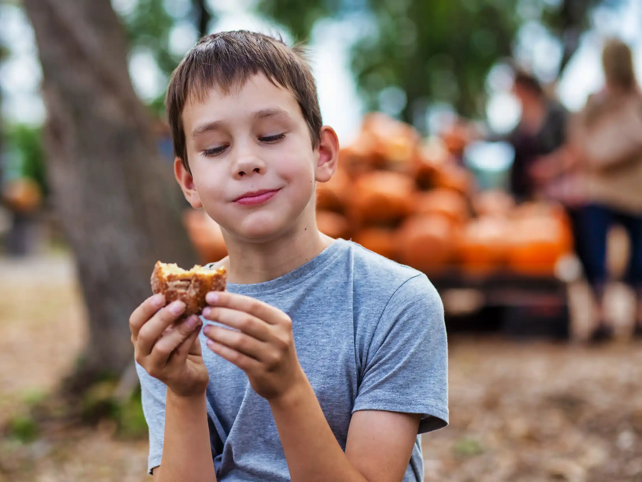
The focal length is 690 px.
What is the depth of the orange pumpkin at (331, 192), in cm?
563.3
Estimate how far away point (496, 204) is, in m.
6.734
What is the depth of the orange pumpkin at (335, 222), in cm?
551.6
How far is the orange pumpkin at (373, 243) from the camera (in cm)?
558.2
